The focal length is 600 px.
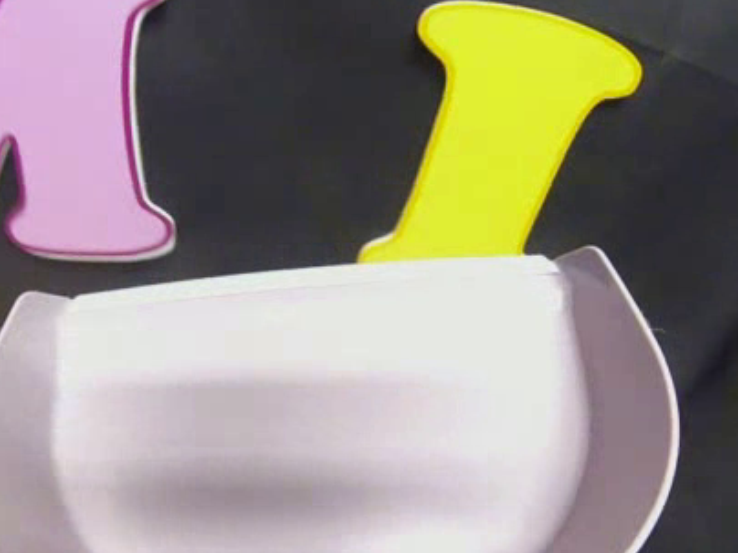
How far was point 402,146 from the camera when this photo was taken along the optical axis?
39.0 centimetres

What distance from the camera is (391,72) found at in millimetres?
354

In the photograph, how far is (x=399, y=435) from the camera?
16.2 cm

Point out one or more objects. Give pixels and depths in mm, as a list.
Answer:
- white dustpan (322, 459): 159 mm

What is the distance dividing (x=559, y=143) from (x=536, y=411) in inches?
10.97

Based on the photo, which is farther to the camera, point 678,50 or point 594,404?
point 678,50

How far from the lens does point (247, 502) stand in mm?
151

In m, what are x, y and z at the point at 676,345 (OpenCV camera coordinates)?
(0.298, 0.058, 0.508)

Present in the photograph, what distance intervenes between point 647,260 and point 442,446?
1.185ft

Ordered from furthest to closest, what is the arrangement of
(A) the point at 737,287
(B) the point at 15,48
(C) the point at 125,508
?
(A) the point at 737,287 > (B) the point at 15,48 > (C) the point at 125,508

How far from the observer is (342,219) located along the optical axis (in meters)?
0.427

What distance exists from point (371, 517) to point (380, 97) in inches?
11.86

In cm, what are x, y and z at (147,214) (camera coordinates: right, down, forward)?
(-16.0, -5.8, 41.0)

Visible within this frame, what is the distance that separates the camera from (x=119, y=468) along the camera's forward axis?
15.8cm

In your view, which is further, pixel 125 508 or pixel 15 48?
pixel 15 48

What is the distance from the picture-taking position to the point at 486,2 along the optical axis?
322mm

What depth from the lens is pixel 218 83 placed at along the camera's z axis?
35.0 centimetres

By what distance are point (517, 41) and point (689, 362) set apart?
1.284 feet
